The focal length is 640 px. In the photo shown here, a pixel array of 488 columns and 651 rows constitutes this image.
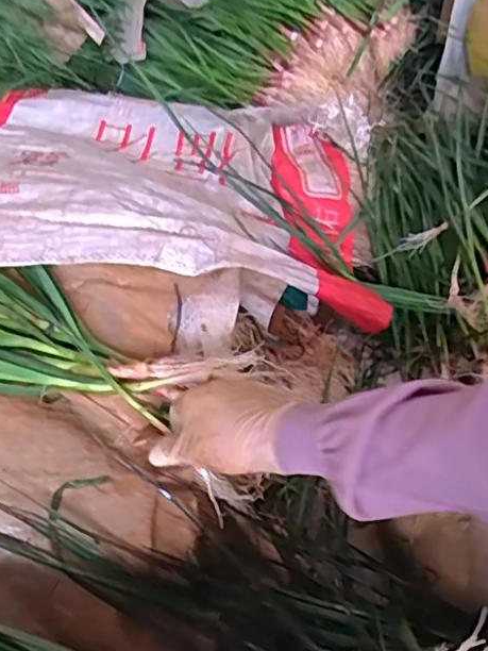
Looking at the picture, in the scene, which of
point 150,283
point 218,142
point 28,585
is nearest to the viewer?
point 28,585

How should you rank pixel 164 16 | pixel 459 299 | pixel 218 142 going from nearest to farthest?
1. pixel 459 299
2. pixel 218 142
3. pixel 164 16

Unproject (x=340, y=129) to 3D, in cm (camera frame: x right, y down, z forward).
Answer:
(14.2, -28.4, 96.6)

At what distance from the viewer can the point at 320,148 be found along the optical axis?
0.978 meters

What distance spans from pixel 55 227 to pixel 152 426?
24.7 cm

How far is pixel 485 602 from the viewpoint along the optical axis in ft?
1.970

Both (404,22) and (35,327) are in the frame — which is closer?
(35,327)

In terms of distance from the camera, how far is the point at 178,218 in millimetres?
714

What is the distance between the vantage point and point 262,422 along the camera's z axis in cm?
46.3

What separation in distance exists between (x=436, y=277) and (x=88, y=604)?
62.5 cm

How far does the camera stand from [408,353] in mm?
897

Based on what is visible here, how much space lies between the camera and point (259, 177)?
878 mm

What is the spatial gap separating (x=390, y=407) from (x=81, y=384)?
0.320 metres

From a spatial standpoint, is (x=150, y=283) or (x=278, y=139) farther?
(x=278, y=139)

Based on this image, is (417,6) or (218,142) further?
(417,6)

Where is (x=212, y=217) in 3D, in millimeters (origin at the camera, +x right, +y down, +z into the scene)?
(-36, -122, 750)

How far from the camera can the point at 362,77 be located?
1239 millimetres

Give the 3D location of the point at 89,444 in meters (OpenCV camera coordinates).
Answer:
(-0.147, 0.114, 0.603)

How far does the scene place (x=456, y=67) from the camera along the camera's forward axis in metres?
1.166

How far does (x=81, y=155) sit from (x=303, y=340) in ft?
1.197

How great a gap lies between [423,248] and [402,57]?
54.3 centimetres

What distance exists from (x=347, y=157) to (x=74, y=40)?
60.4 cm

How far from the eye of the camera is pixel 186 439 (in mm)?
498
